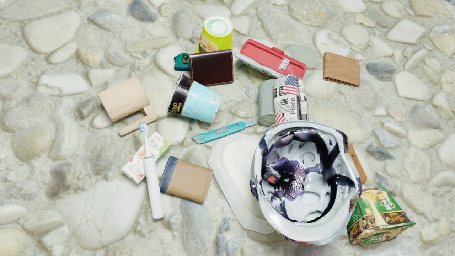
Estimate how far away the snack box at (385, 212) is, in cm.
76.4
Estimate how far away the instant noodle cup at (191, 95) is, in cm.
84.2
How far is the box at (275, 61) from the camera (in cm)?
93.9
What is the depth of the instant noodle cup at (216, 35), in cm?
91.8
